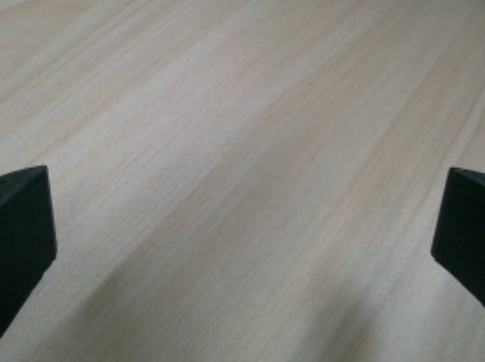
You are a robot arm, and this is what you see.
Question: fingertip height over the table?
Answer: 0.022 metres

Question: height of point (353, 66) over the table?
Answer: 0.000 metres

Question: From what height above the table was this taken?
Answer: 0.123 metres

